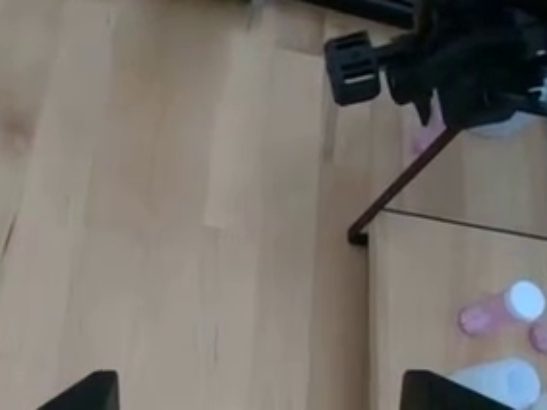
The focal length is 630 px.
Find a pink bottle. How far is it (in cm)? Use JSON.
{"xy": [513, 306], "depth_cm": 41.9}
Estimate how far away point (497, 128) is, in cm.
59.9
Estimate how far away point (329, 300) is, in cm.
50.9
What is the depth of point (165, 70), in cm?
54.1
